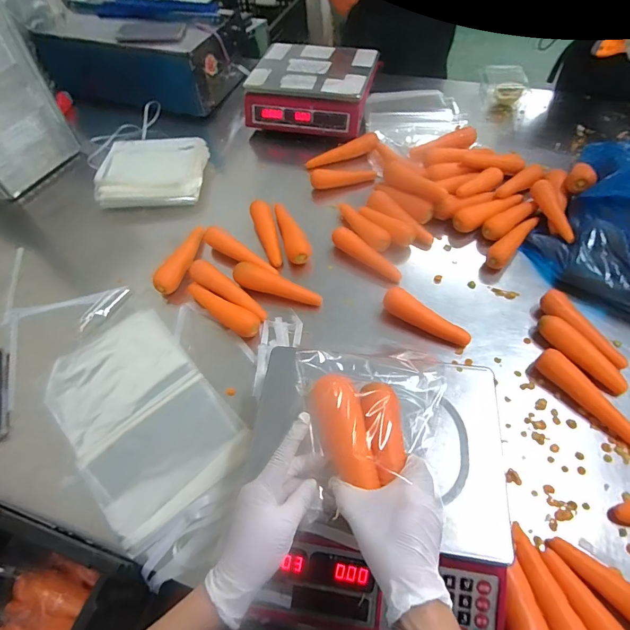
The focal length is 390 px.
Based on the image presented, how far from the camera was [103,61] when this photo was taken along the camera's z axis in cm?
100.8

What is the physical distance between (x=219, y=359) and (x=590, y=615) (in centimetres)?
57.0

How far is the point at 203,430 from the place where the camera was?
572mm

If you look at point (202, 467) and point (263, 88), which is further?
point (263, 88)

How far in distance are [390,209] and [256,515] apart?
0.622 meters

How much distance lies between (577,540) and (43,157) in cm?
125.0

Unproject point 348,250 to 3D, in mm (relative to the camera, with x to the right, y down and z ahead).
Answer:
(64, -125, 754)

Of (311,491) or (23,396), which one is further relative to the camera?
(23,396)

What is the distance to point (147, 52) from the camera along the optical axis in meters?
0.982

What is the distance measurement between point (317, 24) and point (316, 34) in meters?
0.051

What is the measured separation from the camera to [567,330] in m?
0.622

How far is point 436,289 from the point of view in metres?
0.719

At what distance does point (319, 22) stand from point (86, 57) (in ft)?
5.971

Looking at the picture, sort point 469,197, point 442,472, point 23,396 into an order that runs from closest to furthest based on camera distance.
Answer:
1. point 442,472
2. point 23,396
3. point 469,197

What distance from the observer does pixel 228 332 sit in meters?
0.683

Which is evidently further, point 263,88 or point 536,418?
point 263,88

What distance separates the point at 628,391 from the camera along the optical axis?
59.3cm

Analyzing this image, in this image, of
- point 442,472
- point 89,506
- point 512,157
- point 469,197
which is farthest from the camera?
point 512,157

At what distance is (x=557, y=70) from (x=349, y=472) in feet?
4.409

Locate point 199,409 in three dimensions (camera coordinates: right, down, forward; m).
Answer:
(-0.173, 0.142, 0.584)

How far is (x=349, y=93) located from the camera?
91.5cm

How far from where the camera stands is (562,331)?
62.6cm

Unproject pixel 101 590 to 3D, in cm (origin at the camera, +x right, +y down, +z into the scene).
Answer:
(-25.0, 32.2, 45.5)
